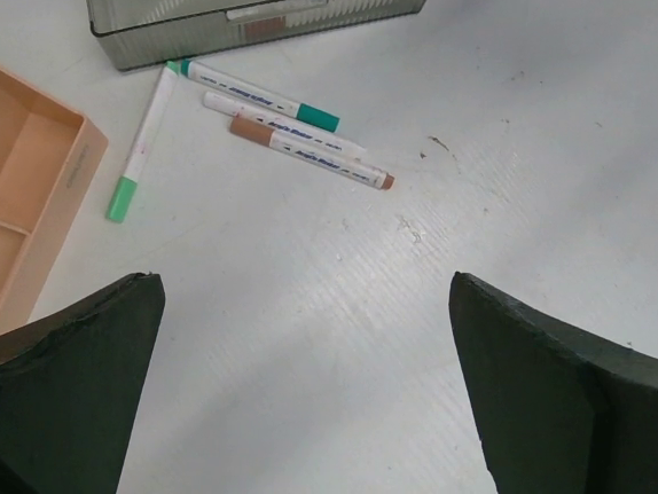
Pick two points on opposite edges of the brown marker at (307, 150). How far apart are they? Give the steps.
Physical span ~ 12.3 cm
Endpoints: (231, 122), (392, 183)
Apparent span = sqrt((392 - 231)**2 + (183 - 122)**2) = 172 px
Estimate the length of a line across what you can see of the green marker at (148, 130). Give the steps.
Physical span ~ 12.3 cm
Endpoints: (113, 220), (175, 63)
Apparent span = sqrt((175 - 113)**2 + (220 - 63)**2) = 169 px
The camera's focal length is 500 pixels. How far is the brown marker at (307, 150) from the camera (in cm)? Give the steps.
Distance from the camera = focal length * physical span / apparent span = 500 * 12.3 / 172 = 35.8 cm
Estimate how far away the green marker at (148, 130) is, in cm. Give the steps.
Distance from the camera = focal length * physical span / apparent span = 500 * 12.3 / 169 = 36.4 cm
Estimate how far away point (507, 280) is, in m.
0.35
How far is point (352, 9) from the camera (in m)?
0.36
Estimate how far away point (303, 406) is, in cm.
33.1
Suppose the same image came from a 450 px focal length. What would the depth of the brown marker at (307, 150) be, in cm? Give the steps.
Distance from the camera = focal length * physical span / apparent span = 450 * 12.3 / 172 = 32.2 cm
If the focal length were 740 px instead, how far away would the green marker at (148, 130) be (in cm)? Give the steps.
Distance from the camera = focal length * physical span / apparent span = 740 * 12.3 / 169 = 53.9 cm
